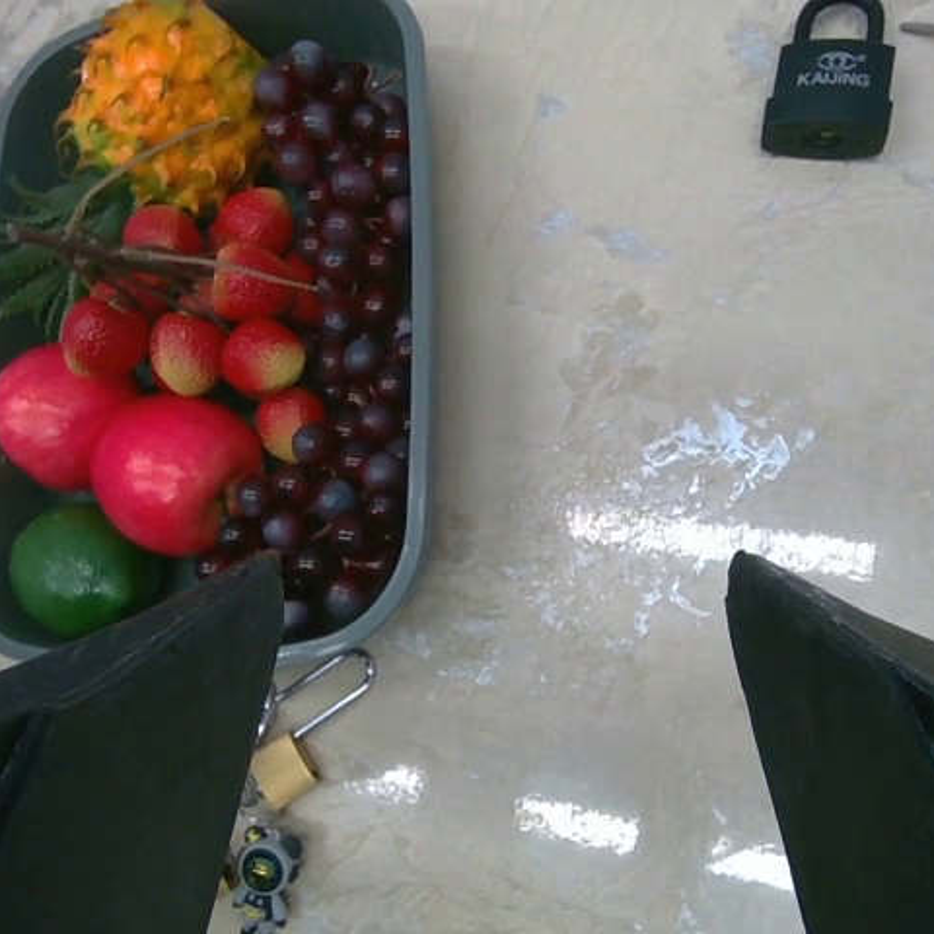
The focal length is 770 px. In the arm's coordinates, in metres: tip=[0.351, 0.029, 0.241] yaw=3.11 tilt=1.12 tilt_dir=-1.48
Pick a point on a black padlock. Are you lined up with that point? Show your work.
Black padlock: at (829, 107)
Spot straight below the gripper: (619, 621)
Offset right in the image ≈ 0.108 m
Offset up in the image ≈ 0.232 m
Image right, in the arm's axes = (cos(yaw), sin(yaw)) = (cos(3.11), sin(3.11)) = (-1.000, 0.032)
Image up, in the arm's axes = (-sin(yaw), cos(yaw)) = (-0.032, -1.000)
Move = offset right × image right + offset up × image up = 0.108 × (-1.000, 0.032) + 0.232 × (-0.032, -1.000) = (-0.115, -0.229) m
Goal = tip + move = (0.351, 0.029) + (-0.115, -0.229) = (0.236, -0.200) m
Distance to move = √((-0.115)² + (-0.229)²) = 0.256 m
Lined up (within 0.02 m)? 0.256 ≥ 0.02, so no
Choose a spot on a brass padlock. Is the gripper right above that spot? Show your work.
Brass padlock: at (285, 769)
Spot straight below the gripper: (619, 621)
Offset right in the image ≈ -0.165 m
Offset up in the image ≈ -0.071 m
Image right, in the arm's axes = (cos(yaw), sin(yaw)) = (cos(3.11), sin(3.11)) = (-1.000, 0.032)
Image up, in the arm's axes = (-sin(yaw), cos(yaw)) = (-0.032, -1.000)
Move = offset right × image right + offset up × image up = -0.165 × (-1.000, 0.032) + (-0.071) × (-0.032, -1.000) = (0.167, 0.066) m
Goal = tip + move = (0.351, 0.029) + (0.167, 0.066) = (0.518, 0.095) m
Distance to move = √(0.167² + 0.066²) = 0.180 m
Lined up (within 0.02 m)? 0.180 ≥ 0.02, so no
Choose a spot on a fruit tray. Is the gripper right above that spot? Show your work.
Fruit tray: at (374, 34)
Spot straight below the gripper: (619, 621)
Offset right in the image ≈ -0.114 m
Offset up in the image ≈ 0.303 m
Image right, in the arm's axes = (cos(yaw), sin(yaw)) = (cos(3.11), sin(3.11)) = (-1.000, 0.032)
Image up, in the arm's axes = (-sin(yaw), cos(yaw)) = (-0.032, -1.000)
Move = offset right × image right + offset up × image up = -0.114 × (-1.000, 0.032) + 0.303 × (-0.032, -1.000) = (0.104, -0.307) m
Goal = tip + move = (0.351, 0.029) + (0.104, -0.307) = (0.455, -0.278) m
Distance to move = √(0.104² + (-0.307)²) = 0.324 m
Lined up (within 0.02 m)? 0.324 ≥ 0.02, so no
